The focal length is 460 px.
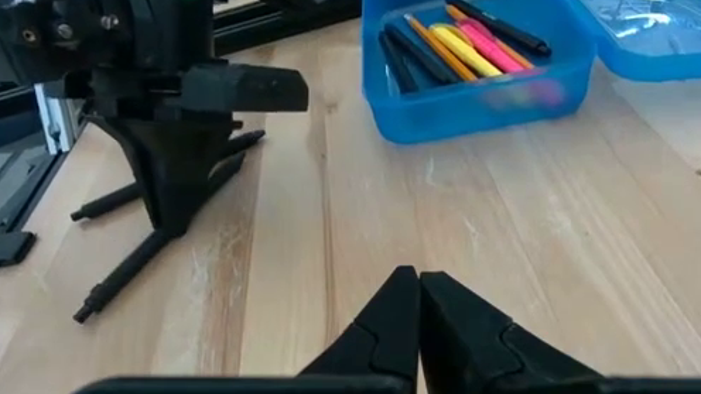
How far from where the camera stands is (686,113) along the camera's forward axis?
248mm

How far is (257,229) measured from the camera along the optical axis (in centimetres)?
27.3

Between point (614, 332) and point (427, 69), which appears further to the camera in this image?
point (427, 69)

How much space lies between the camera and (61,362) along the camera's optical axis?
0.785ft

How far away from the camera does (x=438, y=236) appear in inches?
9.16

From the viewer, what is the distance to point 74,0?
8.14 inches

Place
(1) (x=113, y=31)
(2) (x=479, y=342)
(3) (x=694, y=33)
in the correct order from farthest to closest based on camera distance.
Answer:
(3) (x=694, y=33) → (1) (x=113, y=31) → (2) (x=479, y=342)

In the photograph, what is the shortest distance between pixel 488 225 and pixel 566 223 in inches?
1.44

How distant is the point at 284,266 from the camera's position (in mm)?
246

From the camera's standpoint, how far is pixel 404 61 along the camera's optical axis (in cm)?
35.9

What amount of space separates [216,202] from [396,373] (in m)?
0.262

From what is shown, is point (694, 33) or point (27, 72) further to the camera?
point (694, 33)

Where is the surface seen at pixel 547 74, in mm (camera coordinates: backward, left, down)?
(-250, -109, -68)

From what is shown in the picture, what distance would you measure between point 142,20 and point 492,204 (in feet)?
0.659

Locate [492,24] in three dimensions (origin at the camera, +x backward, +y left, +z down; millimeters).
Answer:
(-355, -111, -134)

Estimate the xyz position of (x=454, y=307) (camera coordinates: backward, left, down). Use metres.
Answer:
(-0.080, -0.018, 0.020)

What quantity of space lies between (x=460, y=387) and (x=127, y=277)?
0.810 feet

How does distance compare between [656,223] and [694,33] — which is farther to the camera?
[694,33]

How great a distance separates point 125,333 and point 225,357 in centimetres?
6.5

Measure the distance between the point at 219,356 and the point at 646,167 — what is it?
9.13 inches

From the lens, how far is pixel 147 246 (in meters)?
0.280

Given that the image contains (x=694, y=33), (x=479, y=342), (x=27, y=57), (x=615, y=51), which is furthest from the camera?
(x=694, y=33)

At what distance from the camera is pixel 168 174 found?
10.67 inches
